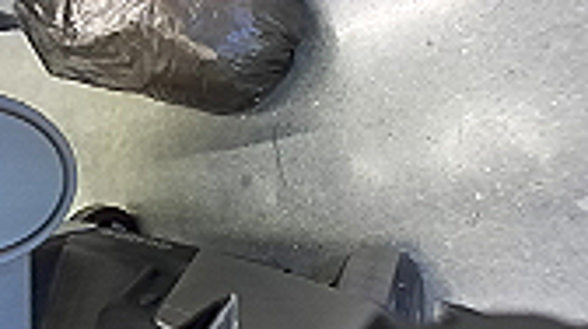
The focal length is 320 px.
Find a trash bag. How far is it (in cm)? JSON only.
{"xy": [194, 54], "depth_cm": 36.9}
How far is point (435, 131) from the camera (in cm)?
38.4
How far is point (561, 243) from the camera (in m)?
0.32
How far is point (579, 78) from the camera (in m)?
0.32
